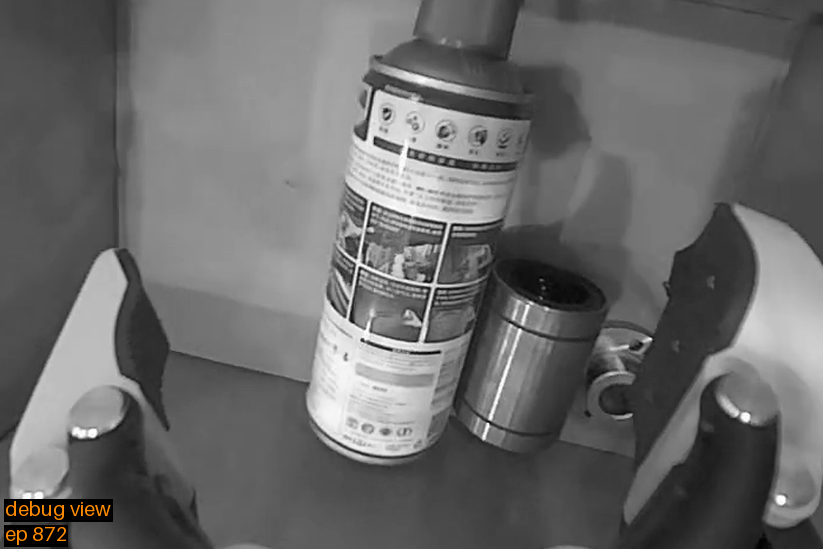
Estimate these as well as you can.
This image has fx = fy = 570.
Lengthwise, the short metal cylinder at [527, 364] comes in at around 8.0 centimeters.
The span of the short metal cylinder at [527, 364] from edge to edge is 4.7 centimeters.
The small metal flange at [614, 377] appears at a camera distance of 25.2 centimeters.
